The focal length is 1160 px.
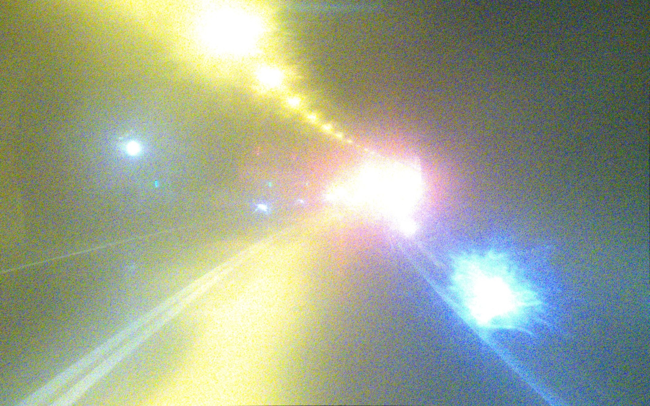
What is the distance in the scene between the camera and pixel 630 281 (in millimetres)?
12745

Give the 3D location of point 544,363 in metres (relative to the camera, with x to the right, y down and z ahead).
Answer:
(1.85, 1.37, 9.69)

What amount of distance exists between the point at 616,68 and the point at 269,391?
23.5 ft

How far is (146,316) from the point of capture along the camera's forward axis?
43.1ft

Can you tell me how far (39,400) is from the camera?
7941 millimetres

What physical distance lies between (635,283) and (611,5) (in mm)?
3273

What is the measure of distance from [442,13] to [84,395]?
17.5 m

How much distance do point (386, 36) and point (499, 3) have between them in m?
7.91

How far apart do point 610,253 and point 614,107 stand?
1810mm

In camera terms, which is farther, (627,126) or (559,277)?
(559,277)

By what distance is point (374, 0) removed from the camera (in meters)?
22.6

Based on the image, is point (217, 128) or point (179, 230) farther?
point (217, 128)

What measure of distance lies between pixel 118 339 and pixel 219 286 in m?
6.09

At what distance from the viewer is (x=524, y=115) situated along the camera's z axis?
21001 millimetres

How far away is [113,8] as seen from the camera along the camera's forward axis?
2438 centimetres

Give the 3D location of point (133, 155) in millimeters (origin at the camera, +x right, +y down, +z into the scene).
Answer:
(-7342, -1664, 44953)

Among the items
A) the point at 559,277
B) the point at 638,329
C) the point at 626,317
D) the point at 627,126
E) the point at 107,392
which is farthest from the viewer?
the point at 559,277

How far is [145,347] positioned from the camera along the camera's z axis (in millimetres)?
10526

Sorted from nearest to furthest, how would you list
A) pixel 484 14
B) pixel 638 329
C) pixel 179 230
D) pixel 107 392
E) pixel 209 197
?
pixel 107 392, pixel 638 329, pixel 484 14, pixel 179 230, pixel 209 197

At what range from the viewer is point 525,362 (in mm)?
9893

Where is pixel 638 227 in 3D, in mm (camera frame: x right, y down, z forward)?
(3503, 315, 12882)

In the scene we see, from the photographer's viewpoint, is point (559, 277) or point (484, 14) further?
point (484, 14)

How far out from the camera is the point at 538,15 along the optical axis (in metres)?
17.6
